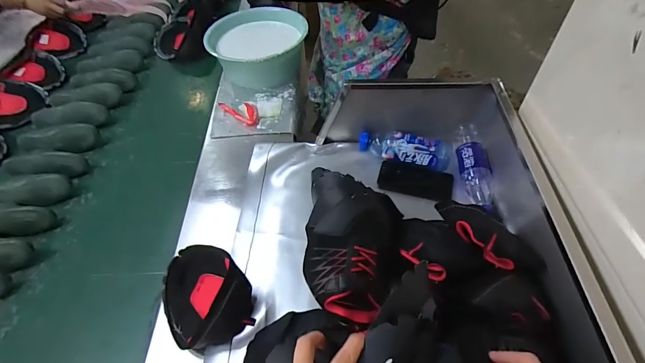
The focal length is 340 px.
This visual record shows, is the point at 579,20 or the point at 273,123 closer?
the point at 579,20

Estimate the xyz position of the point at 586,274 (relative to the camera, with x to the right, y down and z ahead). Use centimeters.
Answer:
(34.5, 12.1, 43.8)

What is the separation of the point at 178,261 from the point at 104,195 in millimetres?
347

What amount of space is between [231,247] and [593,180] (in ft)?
2.094

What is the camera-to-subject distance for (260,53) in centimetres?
104.6

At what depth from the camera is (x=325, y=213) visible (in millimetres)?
548

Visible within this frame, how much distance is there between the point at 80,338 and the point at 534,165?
36.06 inches

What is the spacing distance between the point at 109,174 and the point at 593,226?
1.034 metres

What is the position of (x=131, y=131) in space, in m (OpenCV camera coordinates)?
(-0.545, -0.142, 0.986)

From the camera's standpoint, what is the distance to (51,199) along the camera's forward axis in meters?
0.810

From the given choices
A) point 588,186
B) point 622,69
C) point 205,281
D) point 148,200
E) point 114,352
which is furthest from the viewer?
point 148,200

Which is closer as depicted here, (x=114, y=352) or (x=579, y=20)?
(x=579, y=20)

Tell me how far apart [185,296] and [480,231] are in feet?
1.768

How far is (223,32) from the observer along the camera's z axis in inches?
41.12

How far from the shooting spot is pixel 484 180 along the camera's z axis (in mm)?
738

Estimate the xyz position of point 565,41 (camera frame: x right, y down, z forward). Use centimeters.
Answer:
(37.6, -21.6, 51.7)

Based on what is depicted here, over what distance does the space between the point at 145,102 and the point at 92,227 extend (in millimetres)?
417

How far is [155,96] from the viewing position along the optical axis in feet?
3.522

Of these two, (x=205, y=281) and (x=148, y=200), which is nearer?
(x=205, y=281)

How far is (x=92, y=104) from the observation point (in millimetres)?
981

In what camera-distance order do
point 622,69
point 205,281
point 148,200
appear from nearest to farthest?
point 622,69 < point 205,281 < point 148,200

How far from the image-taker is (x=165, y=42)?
121.2 cm

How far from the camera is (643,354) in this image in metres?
0.412
